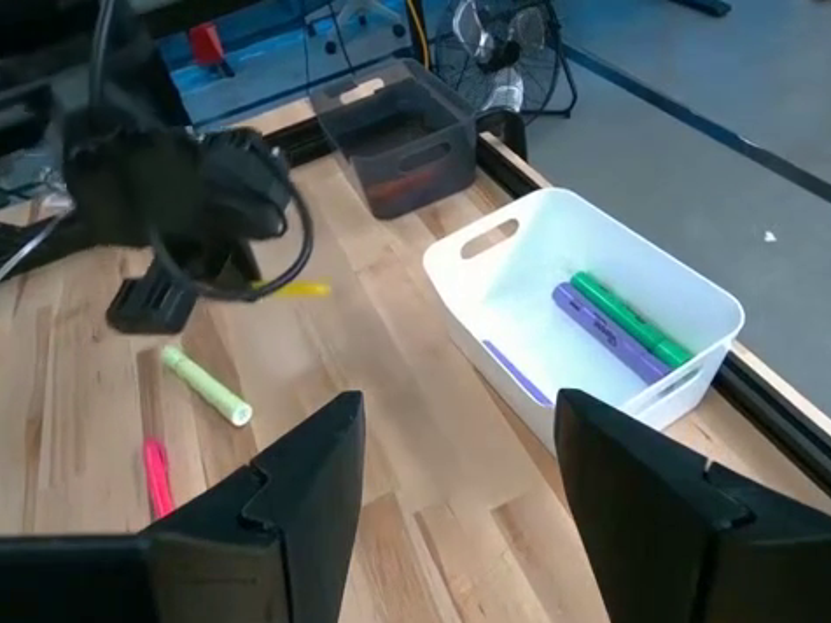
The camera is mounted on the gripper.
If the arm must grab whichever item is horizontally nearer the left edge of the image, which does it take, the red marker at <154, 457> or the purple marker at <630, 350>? the red marker
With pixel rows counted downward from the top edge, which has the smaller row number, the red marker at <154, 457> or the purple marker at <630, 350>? the purple marker
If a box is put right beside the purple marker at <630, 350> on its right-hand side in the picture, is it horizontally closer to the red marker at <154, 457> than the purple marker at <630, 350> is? no
